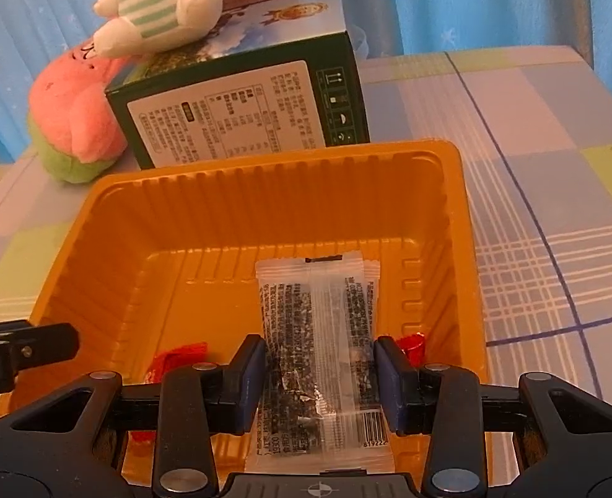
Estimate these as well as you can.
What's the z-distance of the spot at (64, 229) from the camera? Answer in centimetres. 43.7 centimetres.
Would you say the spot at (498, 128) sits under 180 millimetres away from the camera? No.
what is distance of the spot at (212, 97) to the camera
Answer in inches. 13.6 inches.
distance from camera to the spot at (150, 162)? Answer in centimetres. 38.9 centimetres.
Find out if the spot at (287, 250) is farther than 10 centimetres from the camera Yes.
